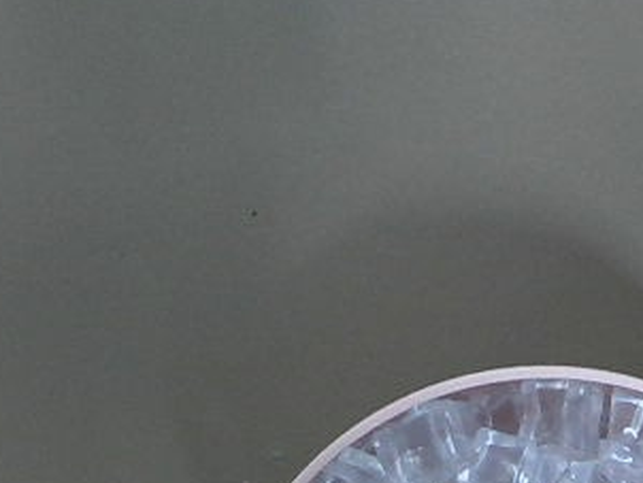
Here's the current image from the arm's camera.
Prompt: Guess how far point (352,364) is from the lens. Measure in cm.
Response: 38.9 cm

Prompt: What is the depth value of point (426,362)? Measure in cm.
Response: 38.6 cm

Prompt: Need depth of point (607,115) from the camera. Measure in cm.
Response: 37.3 cm

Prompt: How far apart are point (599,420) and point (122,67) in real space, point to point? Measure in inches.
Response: 8.9 in

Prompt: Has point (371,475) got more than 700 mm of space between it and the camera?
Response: No

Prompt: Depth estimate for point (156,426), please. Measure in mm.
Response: 400 mm

